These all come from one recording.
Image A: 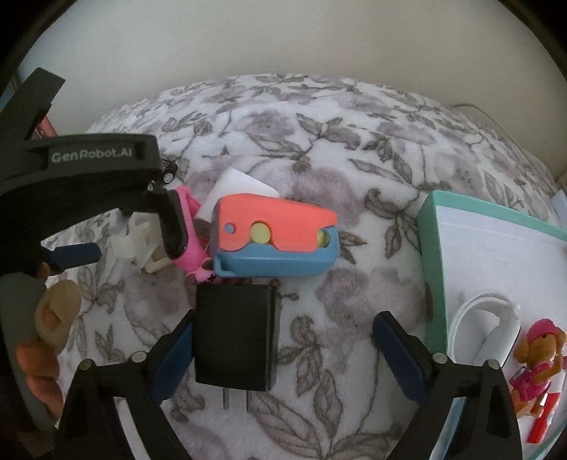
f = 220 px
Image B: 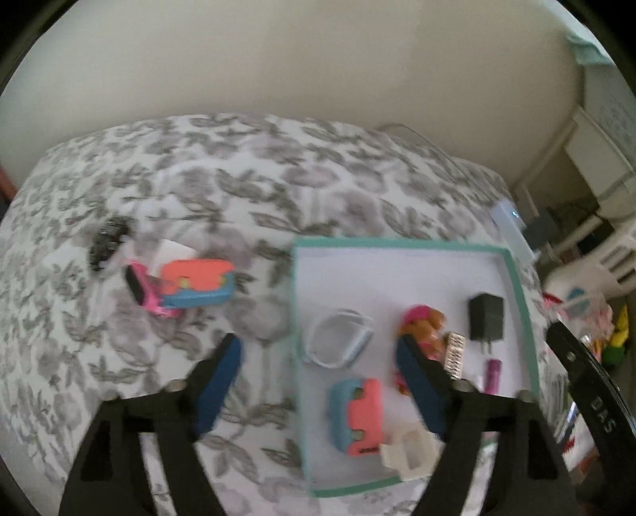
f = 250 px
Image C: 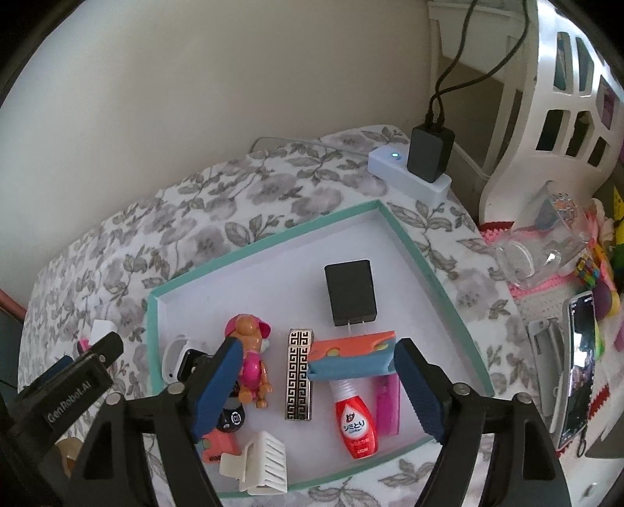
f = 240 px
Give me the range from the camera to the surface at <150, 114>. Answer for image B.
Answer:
35.0 centimeters
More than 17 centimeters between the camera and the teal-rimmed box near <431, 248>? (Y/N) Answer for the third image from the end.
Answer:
N
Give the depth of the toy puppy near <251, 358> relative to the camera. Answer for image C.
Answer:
17.8 centimeters
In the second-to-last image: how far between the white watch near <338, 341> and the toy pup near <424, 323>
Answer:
7.9 centimeters
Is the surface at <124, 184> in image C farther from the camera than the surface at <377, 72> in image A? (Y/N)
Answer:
Y
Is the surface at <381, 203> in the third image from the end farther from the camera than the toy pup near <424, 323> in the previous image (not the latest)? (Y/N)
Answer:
N
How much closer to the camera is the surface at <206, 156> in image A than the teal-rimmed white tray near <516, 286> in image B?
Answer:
6.0 centimeters
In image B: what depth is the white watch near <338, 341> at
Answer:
21.7 centimeters
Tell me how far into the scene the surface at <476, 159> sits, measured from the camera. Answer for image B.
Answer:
40.6 centimeters
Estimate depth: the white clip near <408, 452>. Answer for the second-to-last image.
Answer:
15.9 centimeters
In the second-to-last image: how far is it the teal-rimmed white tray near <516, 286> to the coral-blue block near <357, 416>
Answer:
26.7 centimeters
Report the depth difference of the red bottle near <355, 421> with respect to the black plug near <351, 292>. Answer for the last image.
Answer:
-4.6 centimeters
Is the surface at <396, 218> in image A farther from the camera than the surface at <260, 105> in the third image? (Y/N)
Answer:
N
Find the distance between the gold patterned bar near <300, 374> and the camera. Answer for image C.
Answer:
18.6 centimeters
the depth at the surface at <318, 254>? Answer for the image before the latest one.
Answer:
24.5 centimeters
